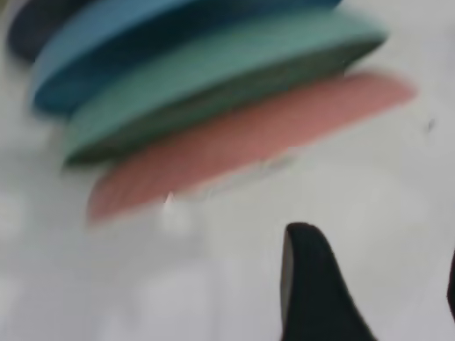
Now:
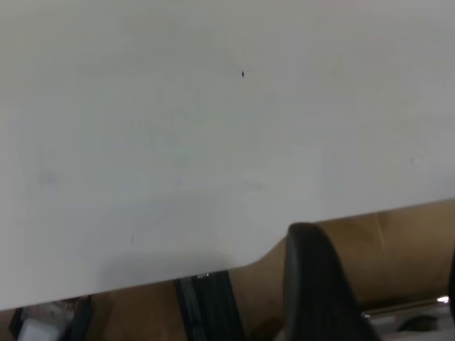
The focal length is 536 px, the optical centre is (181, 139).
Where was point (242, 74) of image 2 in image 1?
out of view
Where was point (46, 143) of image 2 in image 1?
out of view
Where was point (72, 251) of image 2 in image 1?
out of view
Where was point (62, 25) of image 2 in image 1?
out of view
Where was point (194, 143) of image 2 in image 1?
out of view
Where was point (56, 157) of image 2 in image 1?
out of view
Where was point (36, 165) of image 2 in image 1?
out of view
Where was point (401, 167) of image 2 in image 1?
out of view
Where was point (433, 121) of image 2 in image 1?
out of view
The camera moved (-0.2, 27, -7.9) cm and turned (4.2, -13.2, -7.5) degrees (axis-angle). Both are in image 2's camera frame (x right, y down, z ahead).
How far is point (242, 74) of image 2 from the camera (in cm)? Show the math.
Same point in image 1: out of view, so can't triangulate
Depth by eye ≈ 46.0 cm
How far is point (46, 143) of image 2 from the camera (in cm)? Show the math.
Same point in image 1: out of view, so can't triangulate
Depth by eye ≈ 45.5 cm
